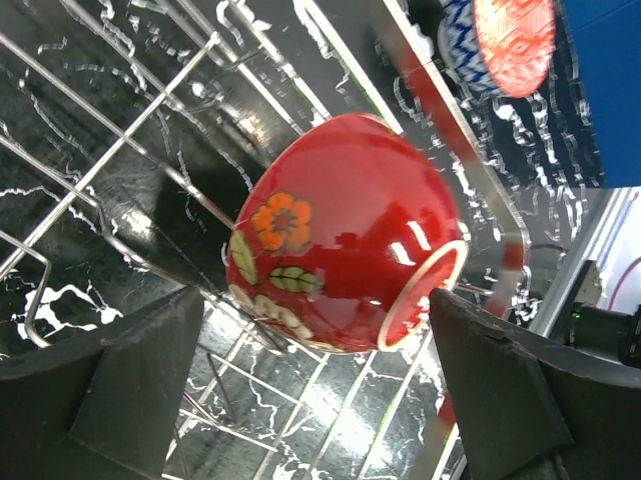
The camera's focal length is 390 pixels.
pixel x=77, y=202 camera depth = 187 mm
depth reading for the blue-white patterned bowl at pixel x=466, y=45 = 285 mm
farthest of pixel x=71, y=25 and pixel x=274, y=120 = pixel x=274, y=120
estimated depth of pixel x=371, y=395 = 317 mm
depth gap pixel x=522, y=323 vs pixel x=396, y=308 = 312 mm
